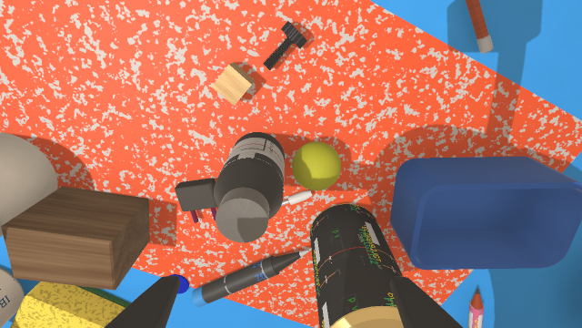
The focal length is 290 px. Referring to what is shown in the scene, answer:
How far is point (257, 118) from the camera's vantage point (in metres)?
0.24

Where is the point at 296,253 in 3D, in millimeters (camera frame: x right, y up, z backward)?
(5, -87, -286)

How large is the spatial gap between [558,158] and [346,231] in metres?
0.20

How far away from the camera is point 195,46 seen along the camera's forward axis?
222 mm

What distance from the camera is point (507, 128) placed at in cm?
24.8

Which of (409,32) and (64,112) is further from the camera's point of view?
(64,112)

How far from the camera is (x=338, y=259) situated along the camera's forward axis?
0.691 feet

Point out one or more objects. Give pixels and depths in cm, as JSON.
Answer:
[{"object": "bottle", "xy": [250, 187], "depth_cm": 17.5}, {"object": "ball", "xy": [316, 166], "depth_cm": 22.0}, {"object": "marker", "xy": [244, 278], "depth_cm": 28.9}, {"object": "can", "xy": [353, 270], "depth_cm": 19.6}, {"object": "charger", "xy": [196, 196], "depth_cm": 25.7}, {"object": "bolt", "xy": [290, 39], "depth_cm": 20.8}]

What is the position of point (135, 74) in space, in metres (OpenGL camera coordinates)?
(-0.122, 0.070, -0.230)

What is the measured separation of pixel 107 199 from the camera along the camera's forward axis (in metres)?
0.26

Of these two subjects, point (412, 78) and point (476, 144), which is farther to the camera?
point (476, 144)

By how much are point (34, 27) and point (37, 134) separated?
0.280 feet

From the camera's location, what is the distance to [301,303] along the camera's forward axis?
327 millimetres

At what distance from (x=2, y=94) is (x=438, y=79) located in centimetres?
34.8

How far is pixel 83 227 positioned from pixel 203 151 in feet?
0.34

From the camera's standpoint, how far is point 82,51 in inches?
8.77

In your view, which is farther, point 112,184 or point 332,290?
point 112,184

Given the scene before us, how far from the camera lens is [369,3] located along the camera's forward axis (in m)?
0.21
